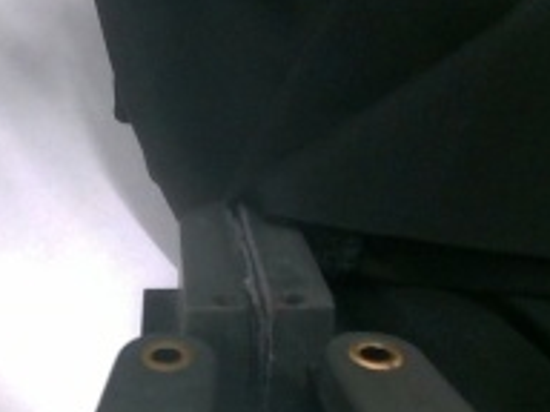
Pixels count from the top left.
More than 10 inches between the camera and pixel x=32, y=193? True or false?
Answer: False
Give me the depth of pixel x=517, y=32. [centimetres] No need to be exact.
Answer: 10 centimetres, roughly.
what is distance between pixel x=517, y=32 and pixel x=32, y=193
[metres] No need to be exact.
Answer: roughly 0.12 metres
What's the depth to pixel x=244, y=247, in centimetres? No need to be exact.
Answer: It's about 9 centimetres away.
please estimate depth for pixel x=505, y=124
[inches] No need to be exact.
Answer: Around 4 inches.
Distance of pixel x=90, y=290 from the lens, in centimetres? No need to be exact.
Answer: Approximately 14 centimetres.
